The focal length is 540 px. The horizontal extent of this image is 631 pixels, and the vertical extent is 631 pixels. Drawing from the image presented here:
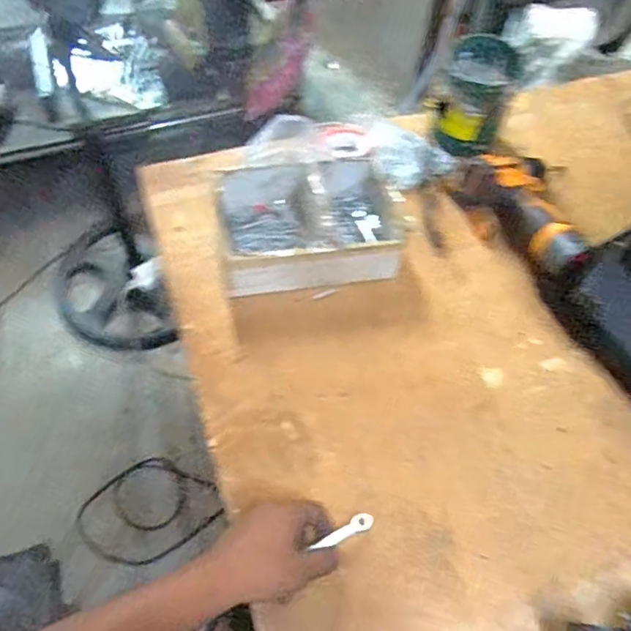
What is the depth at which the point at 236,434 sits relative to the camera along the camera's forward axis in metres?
0.583

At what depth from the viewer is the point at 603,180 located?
33.22 inches

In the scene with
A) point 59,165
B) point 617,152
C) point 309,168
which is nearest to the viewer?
point 309,168

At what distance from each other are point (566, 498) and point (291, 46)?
4.907 feet

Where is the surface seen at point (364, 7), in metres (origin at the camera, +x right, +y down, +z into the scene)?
(0.193, -1.220, 2.143)

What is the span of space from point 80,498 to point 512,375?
1096mm

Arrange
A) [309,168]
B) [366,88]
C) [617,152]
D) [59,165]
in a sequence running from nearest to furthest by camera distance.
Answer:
[309,168], [617,152], [59,165], [366,88]

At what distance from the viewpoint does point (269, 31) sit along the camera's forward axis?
1693 mm

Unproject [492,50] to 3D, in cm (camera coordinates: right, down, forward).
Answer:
(25.2, -37.7, 77.0)

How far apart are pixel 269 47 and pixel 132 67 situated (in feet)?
1.449

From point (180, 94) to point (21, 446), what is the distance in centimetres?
116.8

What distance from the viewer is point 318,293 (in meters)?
0.668

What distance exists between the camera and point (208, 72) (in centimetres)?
176.2

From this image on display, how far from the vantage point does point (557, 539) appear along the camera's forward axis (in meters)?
0.548

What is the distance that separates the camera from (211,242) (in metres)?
0.690

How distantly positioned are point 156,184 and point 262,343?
0.285 m

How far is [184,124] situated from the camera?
180.7cm

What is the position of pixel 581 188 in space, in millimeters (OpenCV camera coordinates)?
(413, -197, 840)

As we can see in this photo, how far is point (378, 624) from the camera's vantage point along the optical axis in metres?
0.501

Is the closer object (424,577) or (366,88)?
(424,577)

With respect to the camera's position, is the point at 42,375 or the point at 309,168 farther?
the point at 42,375

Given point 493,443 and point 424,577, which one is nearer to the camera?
point 424,577

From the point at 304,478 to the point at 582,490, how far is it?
0.299 m
